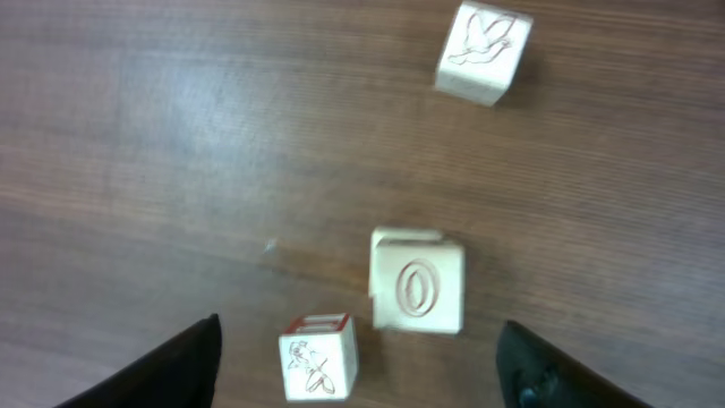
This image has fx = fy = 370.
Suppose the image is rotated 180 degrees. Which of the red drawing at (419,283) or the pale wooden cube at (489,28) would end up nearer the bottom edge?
the pale wooden cube
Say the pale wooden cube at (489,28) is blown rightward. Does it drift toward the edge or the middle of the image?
the edge
